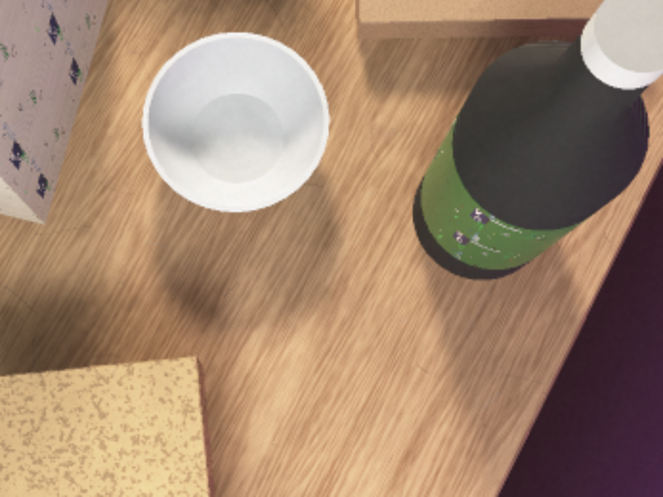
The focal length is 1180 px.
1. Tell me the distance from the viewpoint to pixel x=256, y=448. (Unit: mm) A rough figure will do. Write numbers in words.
six hundred sixty-two millimetres
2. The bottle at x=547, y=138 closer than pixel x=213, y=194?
yes
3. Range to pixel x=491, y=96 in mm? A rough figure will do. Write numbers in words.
four hundred ninety-two millimetres
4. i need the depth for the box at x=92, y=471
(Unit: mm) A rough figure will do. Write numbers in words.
five hundred ninety-two millimetres
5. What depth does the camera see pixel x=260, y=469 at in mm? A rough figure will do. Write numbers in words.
six hundred sixty millimetres
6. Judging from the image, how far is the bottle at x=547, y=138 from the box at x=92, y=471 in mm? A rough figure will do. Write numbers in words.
two hundred eighty-four millimetres
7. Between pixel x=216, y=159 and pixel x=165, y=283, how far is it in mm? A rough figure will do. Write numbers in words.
seventy-eight millimetres
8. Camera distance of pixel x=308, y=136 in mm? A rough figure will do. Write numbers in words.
six hundred seventy-four millimetres
